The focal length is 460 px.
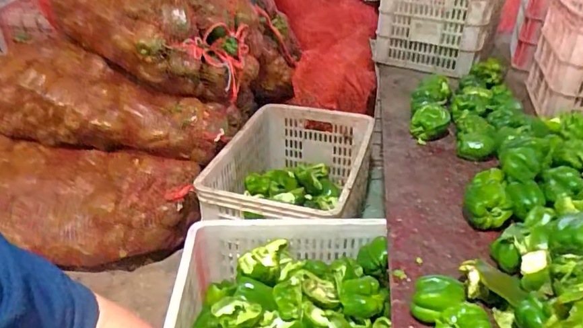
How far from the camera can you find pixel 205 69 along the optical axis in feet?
3.863

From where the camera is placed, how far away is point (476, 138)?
1.001m

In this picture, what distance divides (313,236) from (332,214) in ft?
0.207

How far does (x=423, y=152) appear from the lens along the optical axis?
1043 mm

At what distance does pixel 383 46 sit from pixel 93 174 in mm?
981

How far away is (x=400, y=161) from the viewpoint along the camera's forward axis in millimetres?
1028

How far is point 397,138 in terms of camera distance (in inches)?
43.59

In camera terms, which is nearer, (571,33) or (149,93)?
(571,33)

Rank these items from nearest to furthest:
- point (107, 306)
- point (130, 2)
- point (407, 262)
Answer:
point (107, 306) < point (407, 262) < point (130, 2)

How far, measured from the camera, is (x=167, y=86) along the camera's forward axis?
4.019 ft

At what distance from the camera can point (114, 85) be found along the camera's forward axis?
4.069 ft

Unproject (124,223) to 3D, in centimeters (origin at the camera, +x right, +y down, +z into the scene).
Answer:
(-41.5, 14.8, 113.7)

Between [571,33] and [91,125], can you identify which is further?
[91,125]

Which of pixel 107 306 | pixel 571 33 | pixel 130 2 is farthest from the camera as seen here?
pixel 130 2

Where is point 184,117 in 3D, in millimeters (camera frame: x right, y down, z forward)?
(-280, -120, 1196)

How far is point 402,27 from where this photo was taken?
141.1 cm

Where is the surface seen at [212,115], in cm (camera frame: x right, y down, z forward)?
(-21.3, -13.0, 123.5)

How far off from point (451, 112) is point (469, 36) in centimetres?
35.0

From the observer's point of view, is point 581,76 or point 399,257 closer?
point 399,257

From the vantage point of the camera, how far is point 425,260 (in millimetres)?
768

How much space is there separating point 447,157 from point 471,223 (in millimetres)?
229

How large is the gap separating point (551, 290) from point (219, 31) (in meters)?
0.920

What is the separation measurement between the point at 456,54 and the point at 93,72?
105.1 cm
